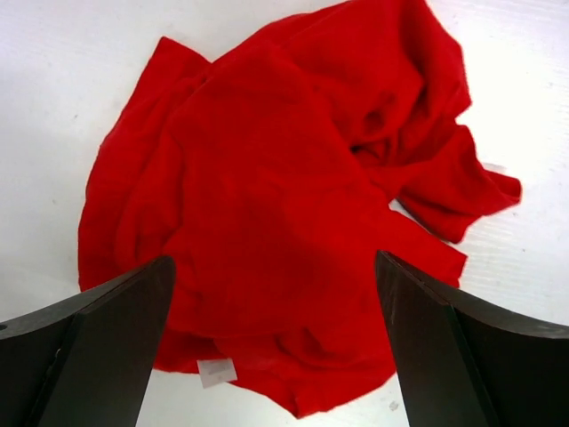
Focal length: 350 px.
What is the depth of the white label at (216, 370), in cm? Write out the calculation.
Physical span ~ 1.7 cm
Edges: (214, 360), (220, 383)
Span in pixels = sqrt((220 - 214)**2 + (383 - 360)**2) = 24 px
Distance from the camera = focal length * physical span / span in pixels = 350 * 1.7 / 24 = 24.8 cm
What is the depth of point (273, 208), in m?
0.202
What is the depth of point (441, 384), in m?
0.087
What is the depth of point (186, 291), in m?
0.240
